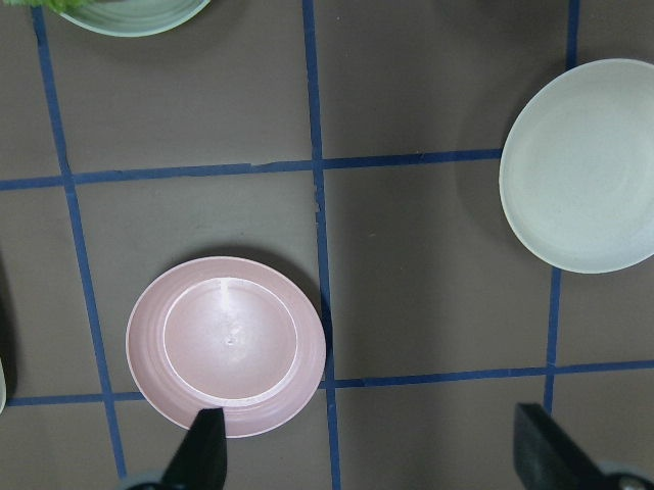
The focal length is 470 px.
Where along the depth axis is point <90, 382>, counting from the camera? Reply in plain English.
I'd estimate 0.472 meters.

How far off is point <433, 294> from whoever took this picture? Reply in plain English.
Estimated at 0.455 meters.

Is point <403, 132> nearer than 0.2 meters to the camera or not? (yes/no)
no

Please tell me the depth of point <307, 436> as seen from the camera. Reply in plain English.
Point <307, 436> sits about 0.501 meters away.

what is distance of point <492, 472> to the camera
Reply in plain English.
Looks like 0.523 meters.

I'd like the distance from the camera to point <467, 354>. Reply in plain English.
It's 0.476 meters away.

Find the depth of point <373, 304>. Reply in plain English.
Close to 0.456 meters.

how far is it point <373, 304> to point <433, 294>
Reply in plain English.
Close to 0.059 meters.

